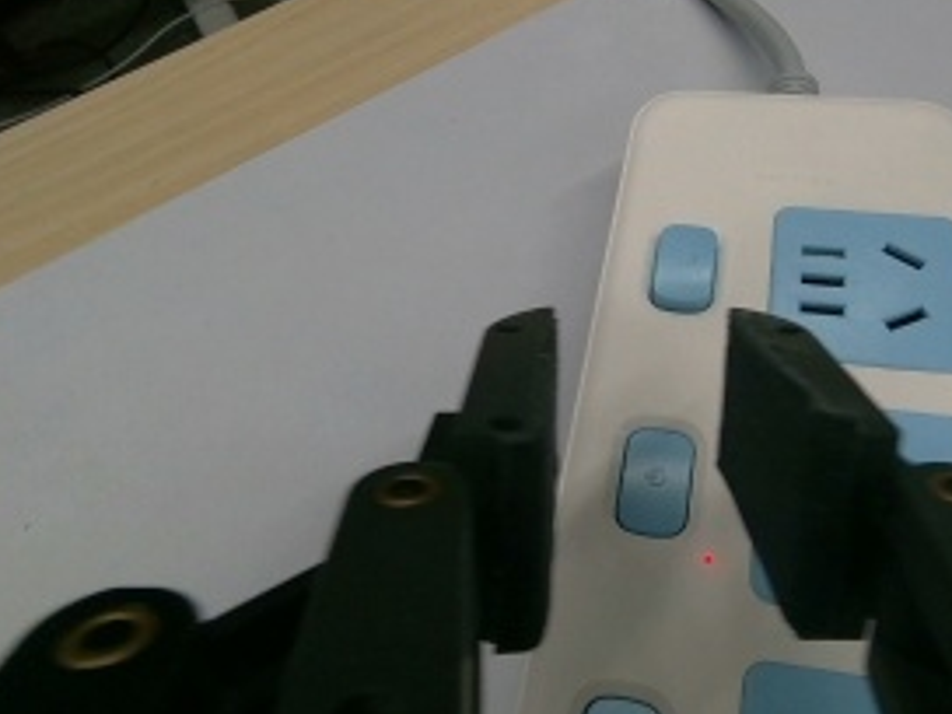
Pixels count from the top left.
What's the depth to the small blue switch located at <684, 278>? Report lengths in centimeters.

14.1

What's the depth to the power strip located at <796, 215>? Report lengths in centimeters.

14.8

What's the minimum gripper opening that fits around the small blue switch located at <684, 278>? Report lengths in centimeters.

1.2

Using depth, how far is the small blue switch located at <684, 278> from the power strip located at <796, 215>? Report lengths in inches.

1.1

